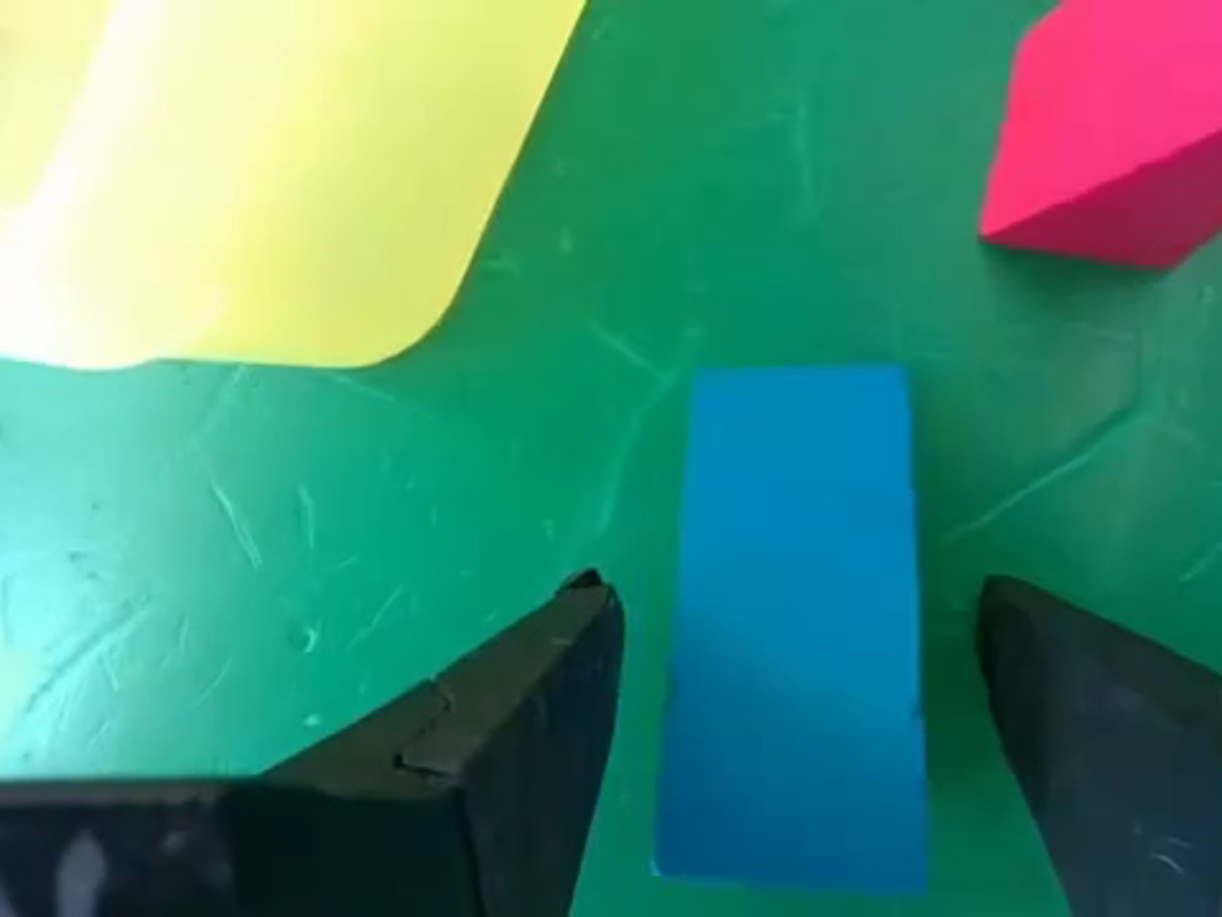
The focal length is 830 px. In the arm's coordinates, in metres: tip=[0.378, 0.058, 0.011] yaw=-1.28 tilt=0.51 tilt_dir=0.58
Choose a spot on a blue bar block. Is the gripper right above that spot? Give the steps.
Blue bar block: at (793, 625)
Going straight down, the gripper lands at: (806, 609)
Offset right in the picture ≈ -0.001 m
Offset up in the picture ≈ -0.002 m
Picture right, in the arm's axes = (cos(yaw), sin(yaw)) = (cos(-1.28), sin(-1.28)) = (0.287, -0.958)
Picture up, in the arm's axes = (-sin(yaw), cos(yaw)) = (0.958, 0.287)
Move = offset right × picture right + offset up × picture up = -0.001 × (0.287, -0.958) + (-0.002) × (0.958, 0.287) = (-0.002, 0.000) m
New position = tip + move = (0.378, 0.058) + (-0.002, 0.000) = (0.376, 0.058) m
Distance to move = √((-0.002)² + 0.000²) = 0.002 m
Lined up (within 0.02 m)? 0.002 < 0.02, so yes
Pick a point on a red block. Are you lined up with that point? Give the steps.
Red block: at (1182, 115)
Going straight down, the gripper lands at: (806, 609)
Offset right in the picture ≈ 0.038 m
Offset up in the picture ≈ 0.045 m
Picture right, in the arm's axes = (cos(yaw), sin(yaw)) = (cos(-1.28), sin(-1.28)) = (0.287, -0.958)
Picture up, in the arm's axes = (-sin(yaw), cos(yaw)) = (0.958, 0.287)
Move = offset right × picture right + offset up × picture up = 0.038 × (0.287, -0.958) + 0.045 × (0.958, 0.287) = (0.054, -0.023) m
New position = tip + move = (0.378, 0.058) + (0.054, -0.023) = (0.432, 0.035) m
Distance to move = √(0.054² + (-0.023)²) = 0.059 m
Lined up (within 0.02 m)? 0.059 ≥ 0.02, so no
